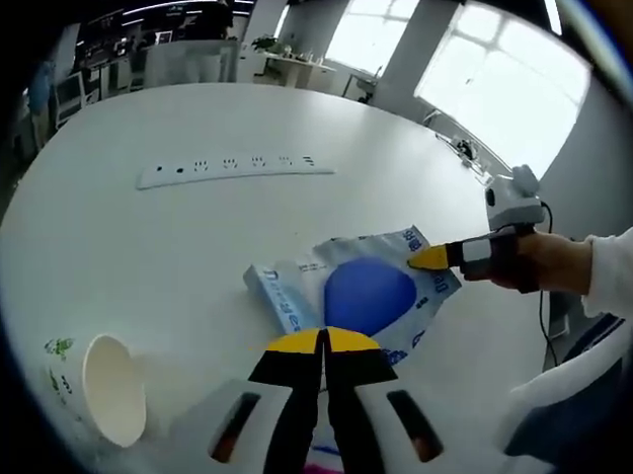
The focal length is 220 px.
Tell me how far into the scene the point at column 161, row 277 sits, measured from the camera. (Unit: centimeters)

14.7

Tell me how far into the scene the point at column 236, row 119 sits, measured from the camera. (Unit: centimeters)

37.2

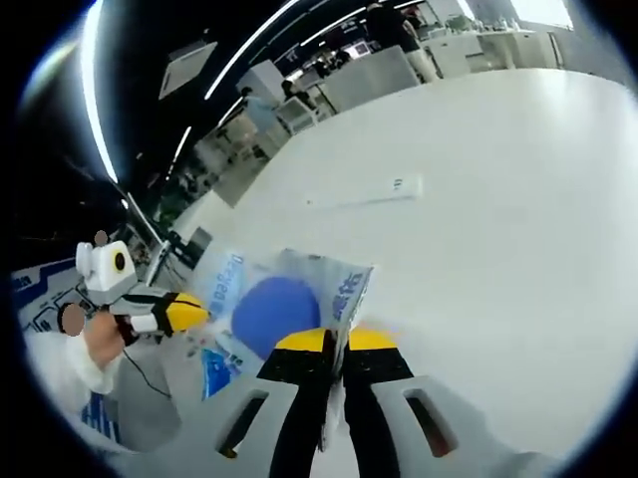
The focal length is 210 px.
Tell me how far into the scene the point at column 424, row 138 sits, measured from the camera. (Unit: centimeters)

36.2

Tell me how far into the scene the point at column 253, row 63 sits, measured from the camera. (Unit: centimeters)

375.9

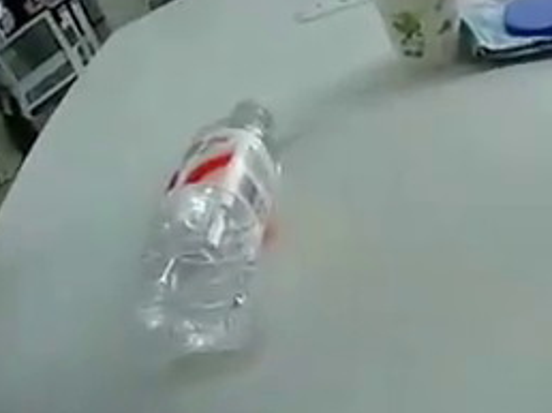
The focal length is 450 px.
Tell me how far into the scene the point at column 82, row 22 sits, measured from the camera. (Unit: centimeters)

335.9

Tell me how far into the scene the point at column 95, row 142 sits, measured from the camera. (Unit: centimeters)

51.9

